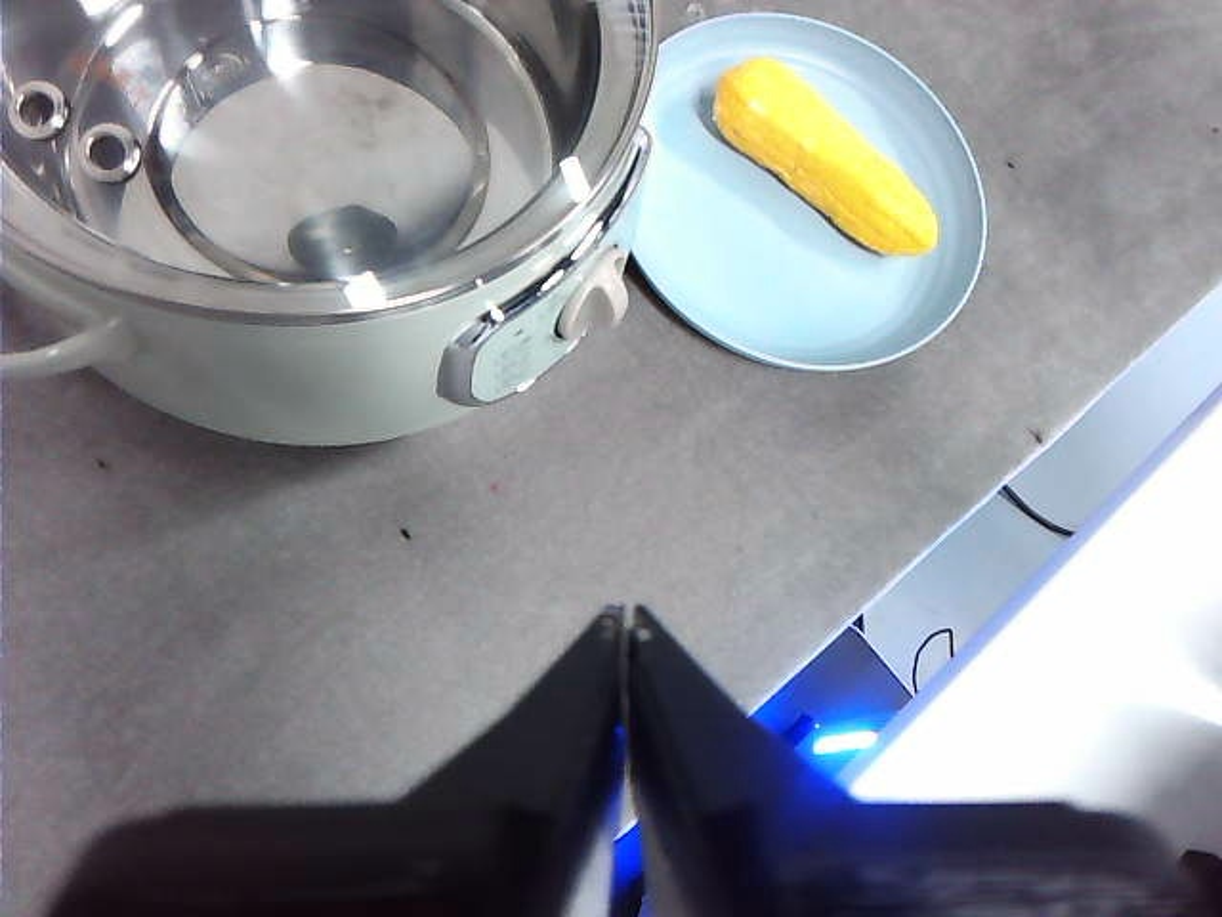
Q: To tow the lid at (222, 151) over to the yellow corn, which way should the robot drag it, left or right?
1) left
2) right
A: 2
Q: If a cover slid in from the right edge of the image, would the lid be hidden after or before the yellow corn?
1) before
2) after
A: 2
